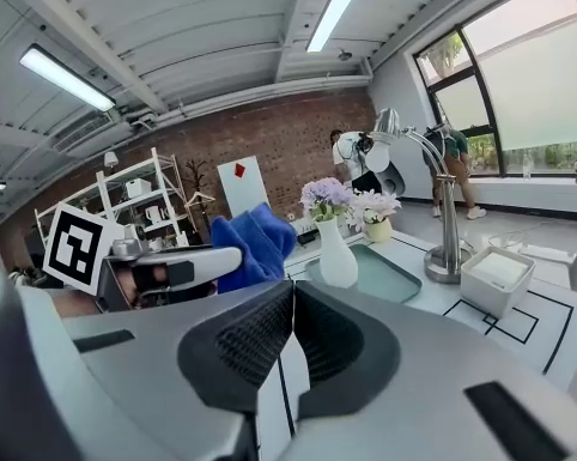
(1) What's the as-the-crow-flies distance from the spot at pixel [170, 234] to the cloth at pixel [253, 243] in cm? Tell me briefly.
Solution: Approximately 272.0 cm.
(2) Point to a vase, then give the depth in cm.
Solution: [336, 259], 47.1 cm
(3) How far back from the lens is the spot at pixel [392, 278] in cm? Answer in a sentence.
Solution: The camera is 45.5 cm from the spot at pixel [392, 278].
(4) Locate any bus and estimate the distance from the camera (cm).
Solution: I don't see any bus in this image.
(5) The spot at pixel [346, 99] is how far from the camera in cm? Tell me briefly.
Solution: Maybe 281.0 cm.
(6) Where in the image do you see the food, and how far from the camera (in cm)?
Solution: This photo doesn't show any food.
